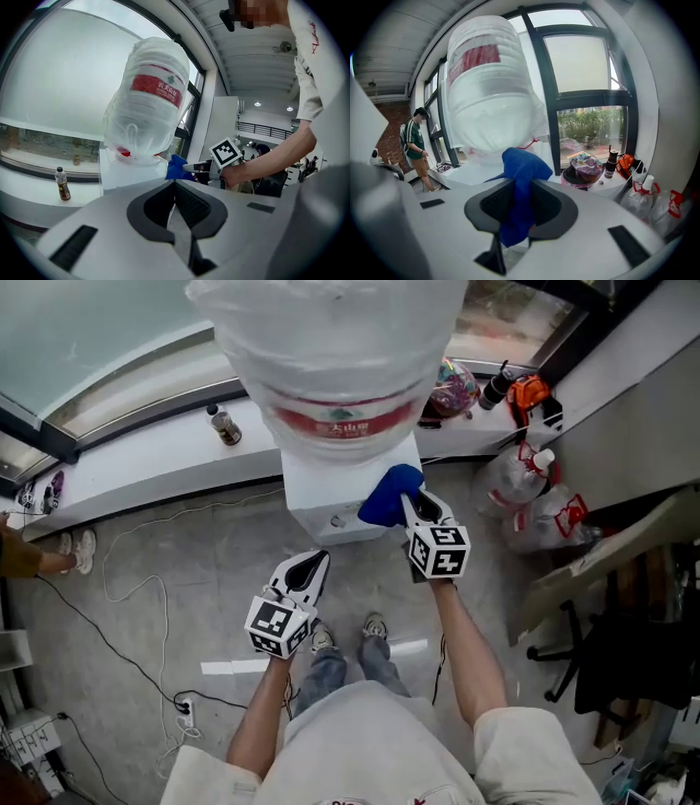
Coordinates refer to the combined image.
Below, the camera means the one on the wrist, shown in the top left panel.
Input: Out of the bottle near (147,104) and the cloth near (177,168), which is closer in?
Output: bottle
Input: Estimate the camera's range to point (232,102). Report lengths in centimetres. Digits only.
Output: 106.4
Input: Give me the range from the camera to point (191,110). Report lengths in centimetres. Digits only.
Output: 149.6
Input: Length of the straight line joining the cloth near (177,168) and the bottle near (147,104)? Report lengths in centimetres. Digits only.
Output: 23.0
